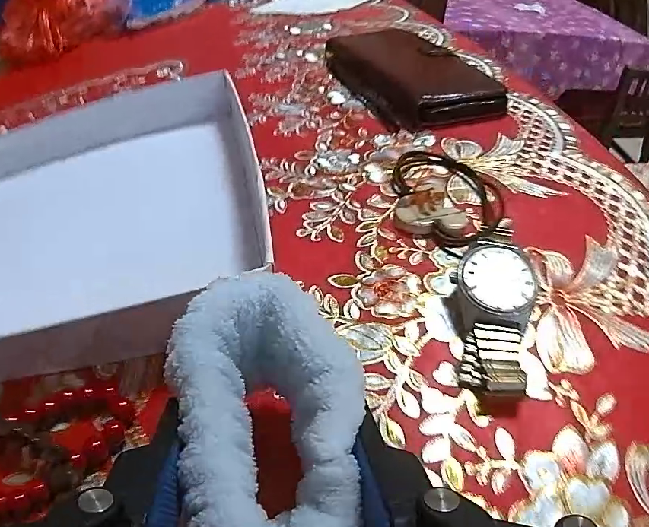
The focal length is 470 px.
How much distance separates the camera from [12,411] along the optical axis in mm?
157

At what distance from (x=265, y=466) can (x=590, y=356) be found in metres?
0.132

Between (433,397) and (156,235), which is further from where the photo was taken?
(156,235)

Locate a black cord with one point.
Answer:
[437, 209]

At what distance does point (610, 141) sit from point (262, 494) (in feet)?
5.302

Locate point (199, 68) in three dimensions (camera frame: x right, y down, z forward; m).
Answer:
(-0.116, -0.191, 0.418)

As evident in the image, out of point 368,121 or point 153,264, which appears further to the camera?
point 368,121

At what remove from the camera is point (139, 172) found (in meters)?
0.277

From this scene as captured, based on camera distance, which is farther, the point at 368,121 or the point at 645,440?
the point at 368,121

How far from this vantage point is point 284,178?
0.261 metres

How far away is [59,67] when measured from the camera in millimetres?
518

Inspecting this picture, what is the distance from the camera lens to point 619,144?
1484mm

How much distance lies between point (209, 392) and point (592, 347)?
0.153 m

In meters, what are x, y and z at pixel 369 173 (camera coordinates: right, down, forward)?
(0.026, -0.051, 0.260)

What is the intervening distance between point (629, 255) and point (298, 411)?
19.4 cm

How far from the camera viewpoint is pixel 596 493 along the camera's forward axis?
4.94 inches

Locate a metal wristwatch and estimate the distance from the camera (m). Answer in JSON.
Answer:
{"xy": [494, 285], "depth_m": 0.177}

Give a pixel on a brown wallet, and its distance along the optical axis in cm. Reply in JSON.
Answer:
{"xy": [421, 84], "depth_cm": 30.3}

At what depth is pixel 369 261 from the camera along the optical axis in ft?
0.685

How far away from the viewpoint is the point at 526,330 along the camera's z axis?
6.70 inches

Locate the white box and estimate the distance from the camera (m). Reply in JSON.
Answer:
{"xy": [11, 346], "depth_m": 0.150}
